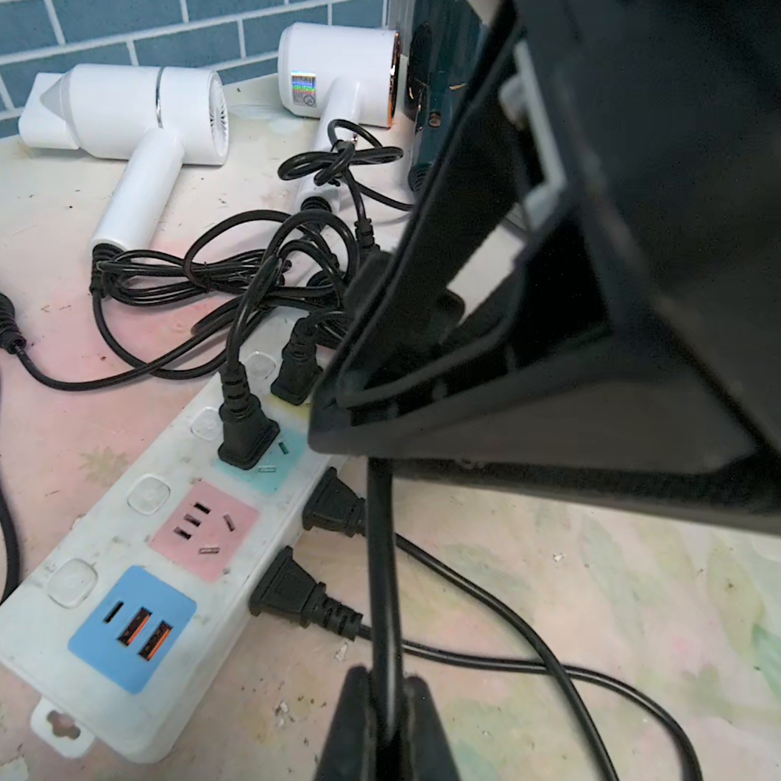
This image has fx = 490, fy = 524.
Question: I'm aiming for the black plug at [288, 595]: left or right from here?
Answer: left

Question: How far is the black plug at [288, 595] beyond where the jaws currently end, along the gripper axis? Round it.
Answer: roughly 3 inches

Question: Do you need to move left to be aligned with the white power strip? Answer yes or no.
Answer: yes

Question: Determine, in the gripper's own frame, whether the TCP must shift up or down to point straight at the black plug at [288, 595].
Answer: down

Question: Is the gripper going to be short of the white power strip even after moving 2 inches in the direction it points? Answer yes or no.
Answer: yes

